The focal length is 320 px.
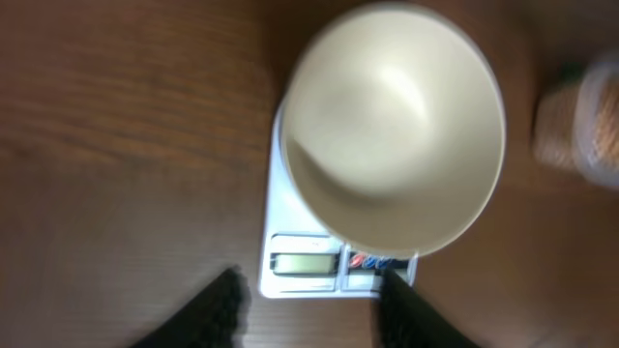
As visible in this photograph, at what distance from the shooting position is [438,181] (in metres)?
0.265

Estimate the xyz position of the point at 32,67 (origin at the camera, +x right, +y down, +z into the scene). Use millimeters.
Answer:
(-218, -84, 242)

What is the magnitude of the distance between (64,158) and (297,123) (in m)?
0.190

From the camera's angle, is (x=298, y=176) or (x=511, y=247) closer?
(x=298, y=176)

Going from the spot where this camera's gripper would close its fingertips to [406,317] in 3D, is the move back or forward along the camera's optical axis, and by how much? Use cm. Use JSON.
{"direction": "back", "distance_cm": 2.7}

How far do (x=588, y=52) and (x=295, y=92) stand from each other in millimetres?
412

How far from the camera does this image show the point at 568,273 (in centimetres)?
39.1

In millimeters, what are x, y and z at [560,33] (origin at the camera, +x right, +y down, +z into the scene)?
(297, -169, 373)

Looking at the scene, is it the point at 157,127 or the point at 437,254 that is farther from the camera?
the point at 437,254

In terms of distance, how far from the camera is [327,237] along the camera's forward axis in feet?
0.941

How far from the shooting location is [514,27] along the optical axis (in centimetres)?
35.5

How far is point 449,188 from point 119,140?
0.899 ft

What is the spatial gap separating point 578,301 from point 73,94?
23.53 inches

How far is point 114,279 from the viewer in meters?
0.262

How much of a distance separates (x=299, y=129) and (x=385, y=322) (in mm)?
183

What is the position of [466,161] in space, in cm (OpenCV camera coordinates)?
(12.3, -1.0, 25.0)

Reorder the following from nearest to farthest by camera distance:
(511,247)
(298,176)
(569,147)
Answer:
(298,176)
(569,147)
(511,247)

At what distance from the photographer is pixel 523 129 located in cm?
36.4

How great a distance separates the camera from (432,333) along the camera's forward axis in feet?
0.198

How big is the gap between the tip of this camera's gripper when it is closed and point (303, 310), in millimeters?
232

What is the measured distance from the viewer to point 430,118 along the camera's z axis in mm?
277

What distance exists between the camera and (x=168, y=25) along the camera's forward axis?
0.265 metres

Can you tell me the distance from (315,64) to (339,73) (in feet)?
0.153

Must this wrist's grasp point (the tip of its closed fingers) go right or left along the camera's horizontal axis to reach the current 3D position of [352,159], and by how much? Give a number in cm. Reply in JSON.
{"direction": "right", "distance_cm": 3.6}

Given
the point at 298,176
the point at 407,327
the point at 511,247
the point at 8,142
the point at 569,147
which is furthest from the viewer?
the point at 511,247

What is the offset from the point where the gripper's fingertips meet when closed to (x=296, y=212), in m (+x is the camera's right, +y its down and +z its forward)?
(-0.013, -0.001, 0.182)

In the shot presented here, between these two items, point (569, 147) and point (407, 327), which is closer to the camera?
point (407, 327)
